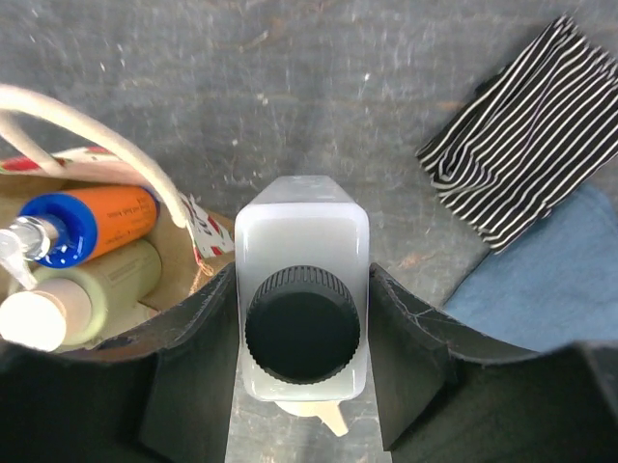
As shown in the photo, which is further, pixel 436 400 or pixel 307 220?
pixel 307 220

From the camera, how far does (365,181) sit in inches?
15.86

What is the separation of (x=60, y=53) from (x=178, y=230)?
21.2 centimetres

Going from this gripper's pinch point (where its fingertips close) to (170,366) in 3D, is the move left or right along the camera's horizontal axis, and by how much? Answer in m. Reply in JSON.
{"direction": "left", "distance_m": 0.022}

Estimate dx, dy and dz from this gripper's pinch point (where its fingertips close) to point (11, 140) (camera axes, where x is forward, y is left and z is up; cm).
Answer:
(7.2, 17.5, 7.2)

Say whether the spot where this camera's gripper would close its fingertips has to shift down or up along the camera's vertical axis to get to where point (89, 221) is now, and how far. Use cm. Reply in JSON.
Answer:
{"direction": "up", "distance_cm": 2.5}

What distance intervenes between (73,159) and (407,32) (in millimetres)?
327

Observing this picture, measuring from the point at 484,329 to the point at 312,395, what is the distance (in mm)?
333

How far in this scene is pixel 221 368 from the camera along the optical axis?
0.328 feet

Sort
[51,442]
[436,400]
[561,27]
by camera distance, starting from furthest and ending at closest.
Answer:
[561,27]
[436,400]
[51,442]

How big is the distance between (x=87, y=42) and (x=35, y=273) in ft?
0.786

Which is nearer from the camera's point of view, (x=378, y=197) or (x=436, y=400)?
(x=436, y=400)

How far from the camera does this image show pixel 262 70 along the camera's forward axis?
1.254 ft

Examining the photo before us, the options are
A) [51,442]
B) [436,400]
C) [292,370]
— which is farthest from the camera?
[292,370]

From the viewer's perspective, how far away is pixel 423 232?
0.413 m

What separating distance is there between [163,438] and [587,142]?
440mm

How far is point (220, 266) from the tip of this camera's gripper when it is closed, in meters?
0.144

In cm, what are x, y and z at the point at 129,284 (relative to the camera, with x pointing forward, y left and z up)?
(33.9, 16.2, -4.7)

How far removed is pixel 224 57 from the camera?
379 millimetres

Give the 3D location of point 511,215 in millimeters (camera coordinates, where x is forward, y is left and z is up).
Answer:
(369, -199, 17)

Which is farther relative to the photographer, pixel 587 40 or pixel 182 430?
pixel 587 40

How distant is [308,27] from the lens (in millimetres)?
376

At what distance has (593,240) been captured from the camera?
37.6 cm

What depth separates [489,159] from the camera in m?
0.378

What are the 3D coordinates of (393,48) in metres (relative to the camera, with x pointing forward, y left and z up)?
(0.380, -0.086, 0.187)

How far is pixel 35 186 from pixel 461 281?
425 millimetres

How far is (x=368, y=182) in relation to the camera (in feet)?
1.322
